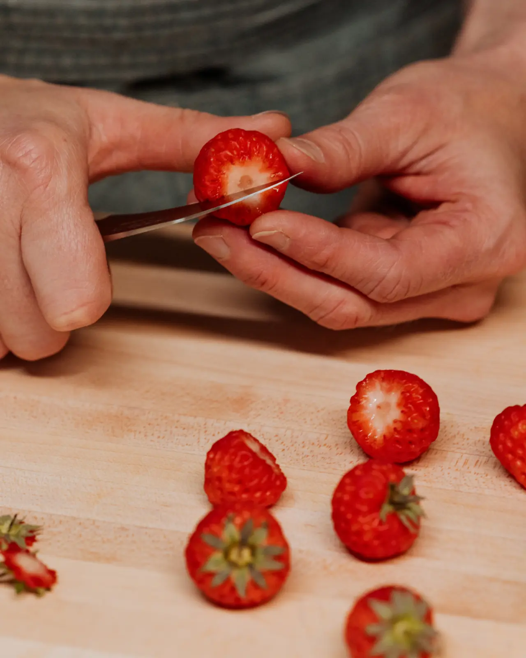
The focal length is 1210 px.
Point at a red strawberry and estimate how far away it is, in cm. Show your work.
Location: (238, 555)
Endpoints: (223, 505), (252, 607)
Size in pixels = √((252 − 223)² + (607 − 505)²) = 106 px
Actual size ≈ 2.9 cm
Distance = focal length × actual size / size in pixels = 1210 × 2.9 / 106 = 33.1 cm
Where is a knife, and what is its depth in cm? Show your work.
Location: (171, 215)
Endpoints: (100, 231), (300, 172)
Size in pixels = √((300 − 100)² + (231 − 172)²) = 209 px
Actual size ≈ 7.3 cm
Distance = focal length × actual size / size in pixels = 1210 × 7.3 / 209 = 42.3 cm
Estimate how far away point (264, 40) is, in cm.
56.7
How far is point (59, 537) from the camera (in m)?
0.372
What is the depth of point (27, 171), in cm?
42.3
